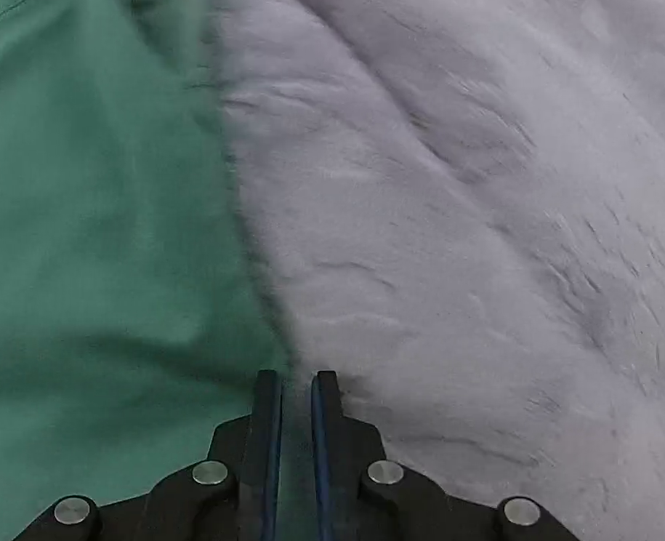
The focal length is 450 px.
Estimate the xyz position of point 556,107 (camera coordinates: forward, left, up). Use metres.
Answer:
(0.133, -0.077, 0.055)

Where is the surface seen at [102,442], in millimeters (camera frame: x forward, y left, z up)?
(113, 66, -50)

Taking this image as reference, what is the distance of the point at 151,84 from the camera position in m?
0.131

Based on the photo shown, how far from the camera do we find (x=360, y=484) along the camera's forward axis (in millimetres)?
75

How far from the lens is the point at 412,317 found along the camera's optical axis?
11.6 cm

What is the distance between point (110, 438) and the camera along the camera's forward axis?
0.371 feet

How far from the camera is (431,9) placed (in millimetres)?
144

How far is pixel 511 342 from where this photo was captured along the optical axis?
115mm

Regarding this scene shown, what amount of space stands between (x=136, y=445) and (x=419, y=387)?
0.079 metres

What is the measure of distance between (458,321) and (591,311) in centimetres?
4.3

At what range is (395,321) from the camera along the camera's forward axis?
0.380ft

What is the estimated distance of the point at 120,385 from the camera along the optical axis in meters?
0.115

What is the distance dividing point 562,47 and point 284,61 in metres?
0.104

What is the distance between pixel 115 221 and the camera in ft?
0.402

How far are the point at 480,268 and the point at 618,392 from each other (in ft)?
0.192

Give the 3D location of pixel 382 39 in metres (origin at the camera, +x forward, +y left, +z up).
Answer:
(0.140, -0.018, 0.079)

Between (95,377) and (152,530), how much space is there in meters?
0.068

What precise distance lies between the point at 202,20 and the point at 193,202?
0.073 meters
